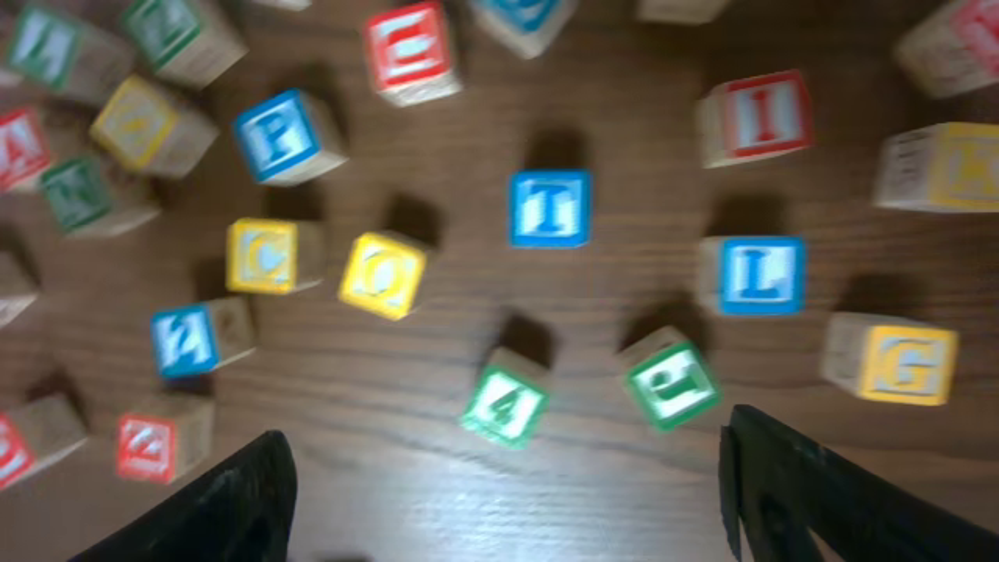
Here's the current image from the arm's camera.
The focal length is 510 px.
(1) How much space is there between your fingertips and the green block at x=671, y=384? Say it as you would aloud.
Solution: Fourteen centimetres
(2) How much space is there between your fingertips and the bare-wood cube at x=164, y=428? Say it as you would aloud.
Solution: Twenty-two centimetres
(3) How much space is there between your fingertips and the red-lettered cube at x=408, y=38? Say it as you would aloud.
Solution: Eighteen centimetres
